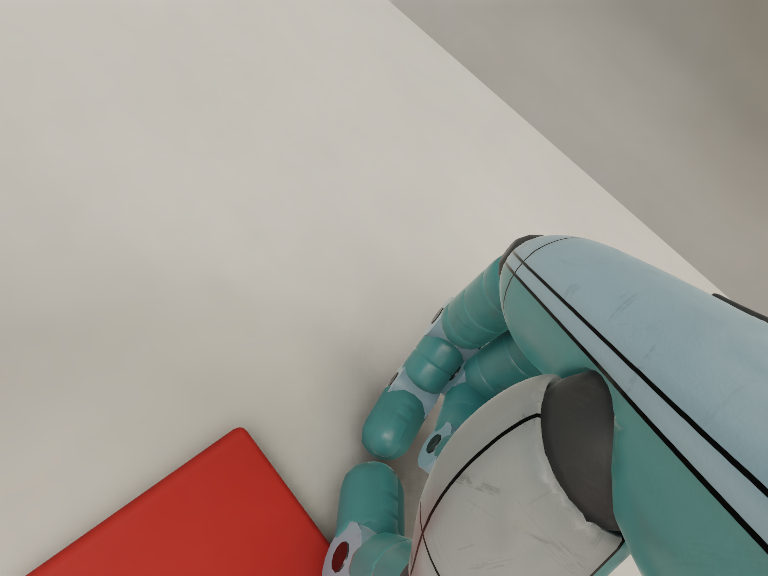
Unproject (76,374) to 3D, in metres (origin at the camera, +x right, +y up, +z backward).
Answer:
(-0.090, -0.025, -0.148)

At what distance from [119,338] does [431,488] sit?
0.113 meters

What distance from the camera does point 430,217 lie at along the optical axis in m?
0.298

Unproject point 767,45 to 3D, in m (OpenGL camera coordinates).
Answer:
(0.781, 0.494, -1.033)

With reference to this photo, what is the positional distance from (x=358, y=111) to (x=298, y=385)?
0.648ft

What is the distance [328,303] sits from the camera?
0.217 metres

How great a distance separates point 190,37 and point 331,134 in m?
0.086

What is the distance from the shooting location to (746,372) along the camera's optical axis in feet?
0.218

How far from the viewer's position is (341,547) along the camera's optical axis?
14.6 centimetres

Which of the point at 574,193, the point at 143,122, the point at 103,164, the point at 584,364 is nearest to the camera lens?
the point at 584,364

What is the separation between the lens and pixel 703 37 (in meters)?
1.056

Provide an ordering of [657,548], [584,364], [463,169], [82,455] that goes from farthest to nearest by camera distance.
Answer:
[463,169] > [82,455] > [584,364] > [657,548]

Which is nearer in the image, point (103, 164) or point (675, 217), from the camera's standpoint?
point (103, 164)

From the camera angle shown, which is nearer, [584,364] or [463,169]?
[584,364]

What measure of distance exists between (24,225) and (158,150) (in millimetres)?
64

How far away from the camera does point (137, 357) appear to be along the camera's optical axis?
0.160m

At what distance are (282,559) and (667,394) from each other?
0.120 meters

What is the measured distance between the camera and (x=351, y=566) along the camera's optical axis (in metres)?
0.136

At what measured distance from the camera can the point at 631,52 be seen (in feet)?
3.642

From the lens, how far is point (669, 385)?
7.1 centimetres

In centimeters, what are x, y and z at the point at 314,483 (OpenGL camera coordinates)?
(-2.3, -6.5, -17.0)

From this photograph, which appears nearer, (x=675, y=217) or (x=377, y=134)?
(x=377, y=134)

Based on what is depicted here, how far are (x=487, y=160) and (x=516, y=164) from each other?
0.130ft
